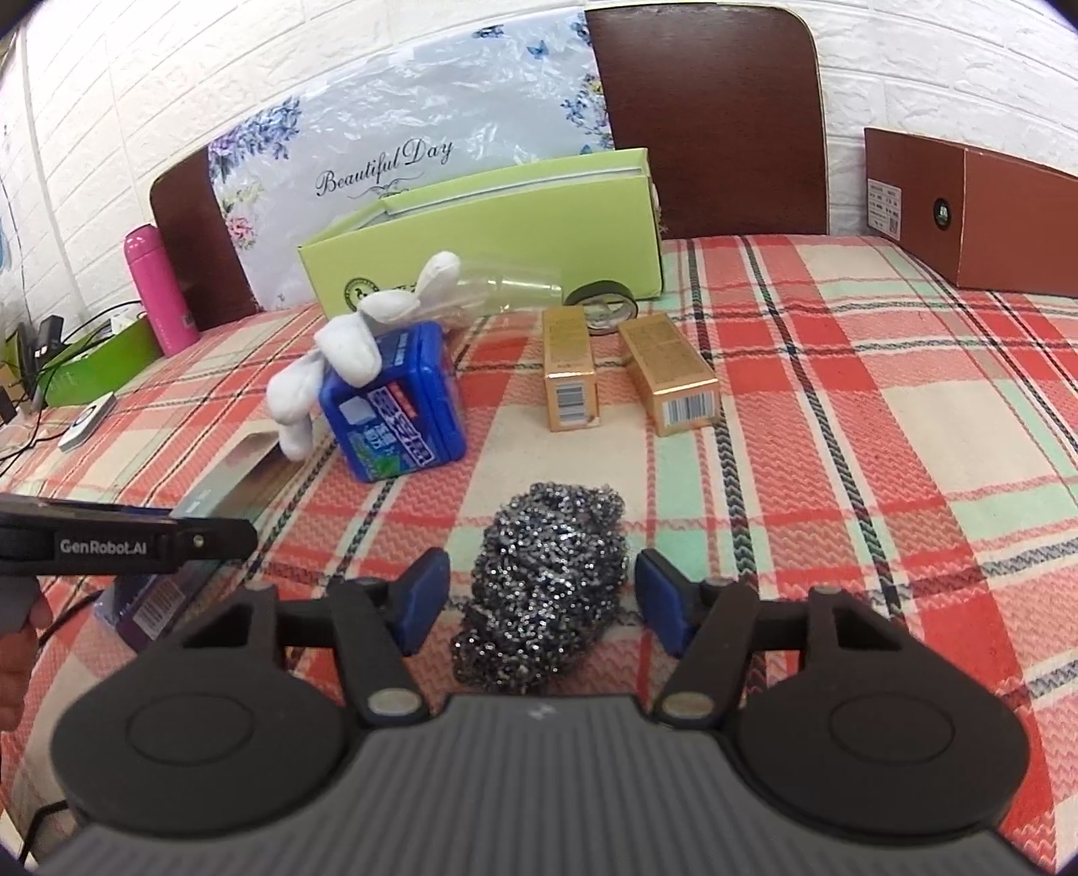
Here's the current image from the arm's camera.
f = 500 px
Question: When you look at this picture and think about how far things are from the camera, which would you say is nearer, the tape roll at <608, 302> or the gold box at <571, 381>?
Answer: The gold box, by the look of it.

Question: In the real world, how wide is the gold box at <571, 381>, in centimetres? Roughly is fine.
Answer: 2cm wide.

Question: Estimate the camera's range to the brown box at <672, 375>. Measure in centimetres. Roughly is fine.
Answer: I'd say 22cm.

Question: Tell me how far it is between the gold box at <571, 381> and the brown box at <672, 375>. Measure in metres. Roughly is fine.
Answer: Looks like 0.05m.

